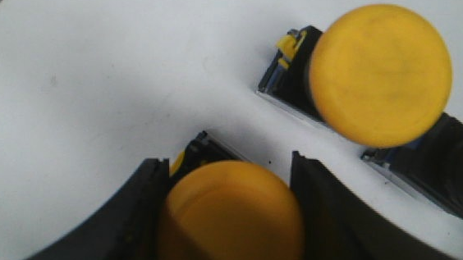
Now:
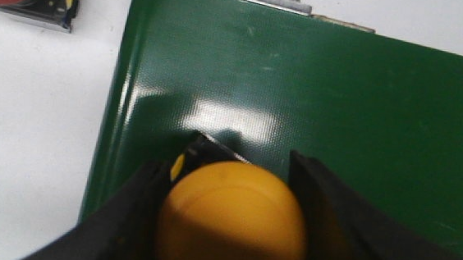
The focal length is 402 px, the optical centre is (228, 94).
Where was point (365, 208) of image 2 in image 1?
on the gripper
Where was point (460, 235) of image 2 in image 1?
out of view
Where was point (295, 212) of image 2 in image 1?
on the gripper
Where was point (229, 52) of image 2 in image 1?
out of view
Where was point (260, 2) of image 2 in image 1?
out of view
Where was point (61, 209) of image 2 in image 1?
out of view
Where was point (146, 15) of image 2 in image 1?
out of view
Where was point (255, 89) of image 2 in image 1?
out of view
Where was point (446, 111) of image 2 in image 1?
out of view
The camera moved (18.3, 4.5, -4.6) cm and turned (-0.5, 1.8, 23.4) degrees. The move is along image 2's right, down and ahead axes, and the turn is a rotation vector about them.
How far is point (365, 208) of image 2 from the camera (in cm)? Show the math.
Match in image 1: it moves with the camera, so can't triangulate
Depth by eye ~ 9.1 cm
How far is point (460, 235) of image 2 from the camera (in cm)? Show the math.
Match in image 1: out of view, so can't triangulate
Depth by eye ~ 19.0 cm
